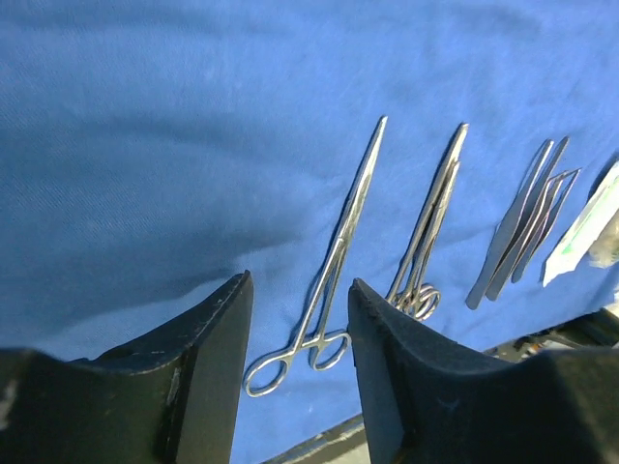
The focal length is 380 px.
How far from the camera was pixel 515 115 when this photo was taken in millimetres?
191

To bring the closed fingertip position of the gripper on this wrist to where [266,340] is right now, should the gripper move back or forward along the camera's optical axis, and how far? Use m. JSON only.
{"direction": "forward", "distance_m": 0.046}

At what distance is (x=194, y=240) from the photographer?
0.138 meters

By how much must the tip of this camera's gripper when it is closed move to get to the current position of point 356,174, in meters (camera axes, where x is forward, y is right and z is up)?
(0.011, 0.025, 0.044)

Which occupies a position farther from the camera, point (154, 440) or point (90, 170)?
point (90, 170)

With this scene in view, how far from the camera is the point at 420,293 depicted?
0.247 m

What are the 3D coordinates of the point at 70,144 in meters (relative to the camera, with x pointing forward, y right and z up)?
(0.101, -0.062, 0.024)

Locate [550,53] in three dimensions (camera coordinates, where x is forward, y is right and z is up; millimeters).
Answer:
(176, 117, 85)

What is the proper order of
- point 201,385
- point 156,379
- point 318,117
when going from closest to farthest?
point 156,379 < point 201,385 < point 318,117

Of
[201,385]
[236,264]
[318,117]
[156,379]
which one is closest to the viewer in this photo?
[156,379]

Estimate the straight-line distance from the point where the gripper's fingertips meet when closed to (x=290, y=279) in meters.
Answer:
0.029

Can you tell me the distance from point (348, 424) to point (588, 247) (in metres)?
0.277

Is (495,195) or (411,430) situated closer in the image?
(411,430)

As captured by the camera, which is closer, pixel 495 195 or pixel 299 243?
pixel 299 243

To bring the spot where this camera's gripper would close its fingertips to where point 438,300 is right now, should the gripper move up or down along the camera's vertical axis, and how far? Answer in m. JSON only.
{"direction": "down", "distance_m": 0.027}

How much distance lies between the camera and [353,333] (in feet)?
0.440

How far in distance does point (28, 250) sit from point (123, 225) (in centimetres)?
2.7

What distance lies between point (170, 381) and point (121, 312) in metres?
0.089

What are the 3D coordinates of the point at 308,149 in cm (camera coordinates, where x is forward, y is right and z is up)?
(14.0, 0.2, 3.1)

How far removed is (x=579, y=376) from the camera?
32 millimetres

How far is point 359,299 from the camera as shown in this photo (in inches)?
4.73

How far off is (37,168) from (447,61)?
0.481 feet

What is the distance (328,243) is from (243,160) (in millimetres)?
65

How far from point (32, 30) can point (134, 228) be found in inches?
2.34

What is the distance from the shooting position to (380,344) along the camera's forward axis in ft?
0.285

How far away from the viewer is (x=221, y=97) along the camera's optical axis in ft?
0.372

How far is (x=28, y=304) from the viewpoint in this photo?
0.393 feet
